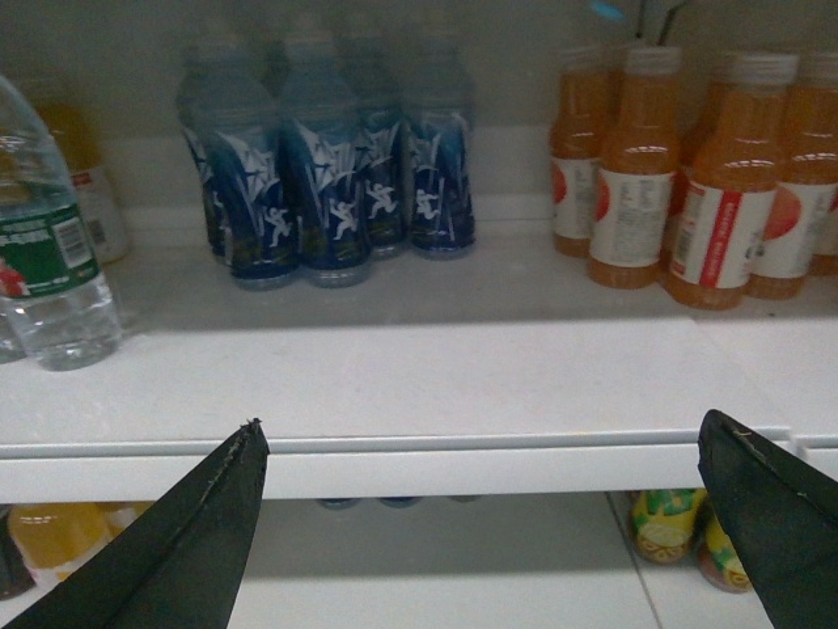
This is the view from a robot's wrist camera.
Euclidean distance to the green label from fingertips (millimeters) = 367
